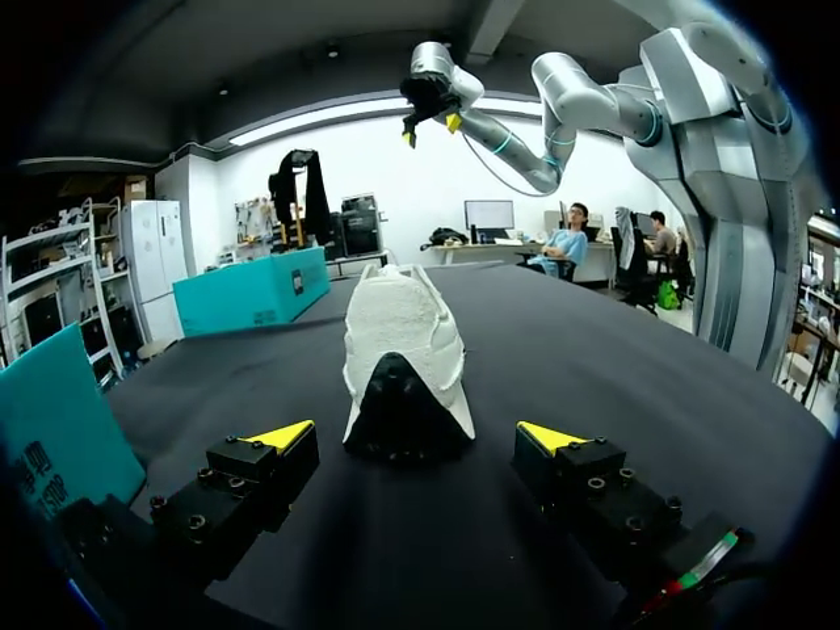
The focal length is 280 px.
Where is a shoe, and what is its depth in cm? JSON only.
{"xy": [403, 368], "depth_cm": 13.9}
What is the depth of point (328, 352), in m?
0.358
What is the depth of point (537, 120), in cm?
275.4
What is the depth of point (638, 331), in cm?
30.7
